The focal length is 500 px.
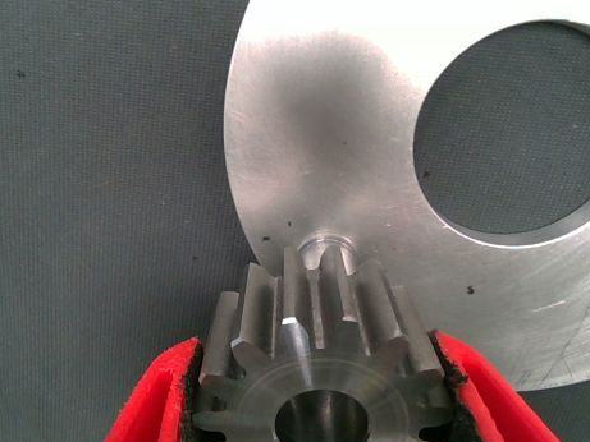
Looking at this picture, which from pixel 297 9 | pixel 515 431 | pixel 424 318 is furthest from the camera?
pixel 424 318

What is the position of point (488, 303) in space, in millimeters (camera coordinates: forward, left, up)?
(125, -48, -21)

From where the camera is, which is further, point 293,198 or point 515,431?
point 293,198

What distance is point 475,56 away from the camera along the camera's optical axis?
0.111 m

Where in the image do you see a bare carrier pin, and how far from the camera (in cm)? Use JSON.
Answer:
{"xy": [324, 253], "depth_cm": 10.3}

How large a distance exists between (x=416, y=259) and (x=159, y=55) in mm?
78

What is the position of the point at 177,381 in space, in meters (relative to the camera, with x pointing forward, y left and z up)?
(0.077, 0.019, -0.026)

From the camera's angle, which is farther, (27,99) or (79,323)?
(79,323)

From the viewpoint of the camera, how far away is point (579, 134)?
117 mm

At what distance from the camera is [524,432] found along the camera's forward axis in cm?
7.0

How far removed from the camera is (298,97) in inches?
4.31

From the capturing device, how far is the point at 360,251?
0.121m

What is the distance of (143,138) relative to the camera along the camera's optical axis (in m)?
0.121

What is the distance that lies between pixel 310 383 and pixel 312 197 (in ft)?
0.164

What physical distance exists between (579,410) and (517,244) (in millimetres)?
60

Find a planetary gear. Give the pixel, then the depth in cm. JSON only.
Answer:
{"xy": [319, 410], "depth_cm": 8.5}

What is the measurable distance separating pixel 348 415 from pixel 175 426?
0.101 feet

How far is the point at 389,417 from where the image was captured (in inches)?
3.17

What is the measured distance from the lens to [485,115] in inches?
4.57
